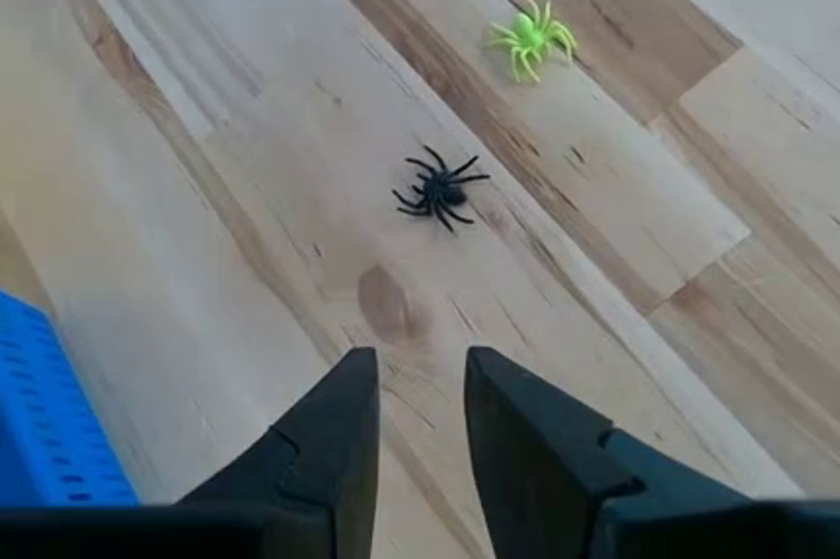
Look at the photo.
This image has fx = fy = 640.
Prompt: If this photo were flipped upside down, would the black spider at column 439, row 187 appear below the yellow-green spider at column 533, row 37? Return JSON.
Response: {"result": "no"}

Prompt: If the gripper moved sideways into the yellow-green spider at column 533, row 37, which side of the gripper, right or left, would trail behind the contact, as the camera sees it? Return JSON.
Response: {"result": "left"}

